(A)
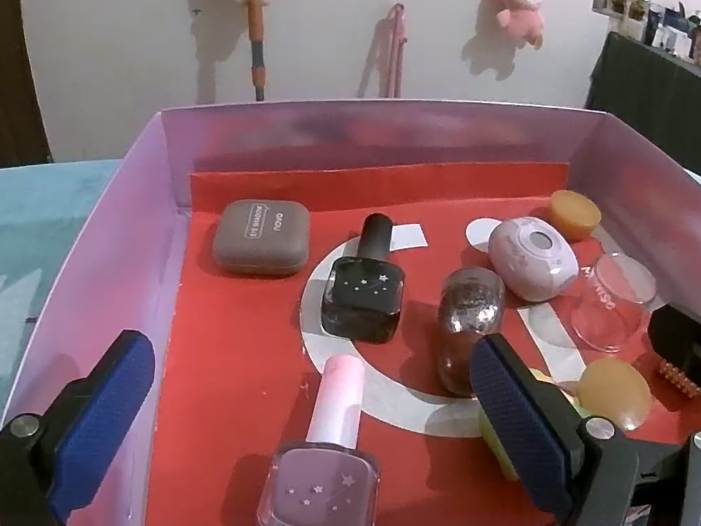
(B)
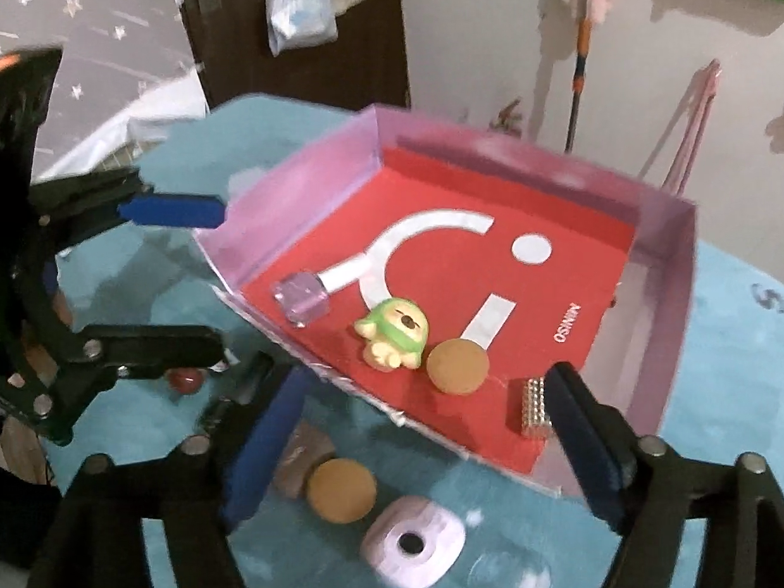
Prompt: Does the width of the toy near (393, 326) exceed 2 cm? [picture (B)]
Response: yep

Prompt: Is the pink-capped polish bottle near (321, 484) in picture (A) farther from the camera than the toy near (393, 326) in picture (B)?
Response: nope

